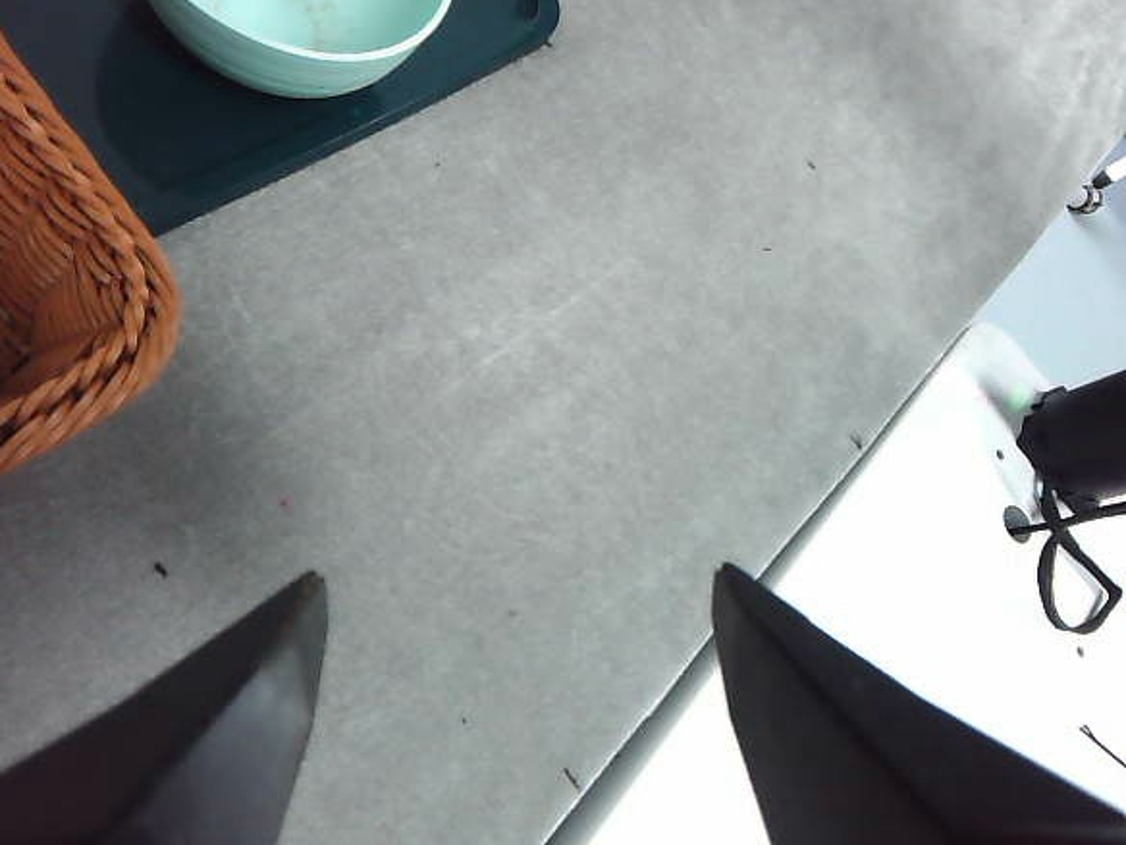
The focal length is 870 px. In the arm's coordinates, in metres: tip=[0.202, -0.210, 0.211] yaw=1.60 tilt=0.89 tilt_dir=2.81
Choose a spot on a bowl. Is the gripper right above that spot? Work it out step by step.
Bowl: pixel (299, 6)
Spot straight below the gripper: (296, 718)
Offset right in the image ~ -0.032 m
Offset up in the image ~ 0.279 m
Image right, in the arm's axes = (cos(yaw), sin(yaw)) = (cos(1.60), sin(1.60)) = (-0.029, 1.000)
Image up, in the arm's axes = (-sin(yaw), cos(yaw)) = (-1.000, -0.029)
Move = offset right * image right + offset up * image up = -0.032 * (-0.029, 1.000) + 0.279 * (-1.000, -0.029) = (-0.278, -0.040) m
Target = tip + move = (0.202, -0.210) + (-0.278, -0.040) = (-0.076, -0.250) m
Distance to move = sqrt((-0.278)**2 + (-0.040)**2) = 0.281 m
Lined up (within 0.02 m)? 0.281 >= 0.02, so no
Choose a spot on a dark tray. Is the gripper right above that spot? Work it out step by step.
Dark tray: pixel (471, 35)
Spot straight below the gripper: (296, 718)
Offset right in the image ~ 0.045 m
Offset up in the image ~ 0.297 m
Image right, in the arm's axes = (cos(yaw), sin(yaw)) = (cos(1.60), sin(1.60)) = (-0.029, 1.000)
Image up, in the arm's axes = (-sin(yaw), cos(yaw)) = (-1.000, -0.029)
Move = offset right * image right + offset up * image up = 0.045 * (-0.029, 1.000) + 0.297 * (-1.000, -0.029) = (-0.298, 0.036) m
Target = tip + move = (0.202, -0.210) + (-0.298, 0.036) = (-0.096, -0.174) m
Distance to move = sqrt((-0.298)**2 + 0.036**2) = 0.300 m
Lined up (within 0.02 m)? 0.300 >= 0.02, so no
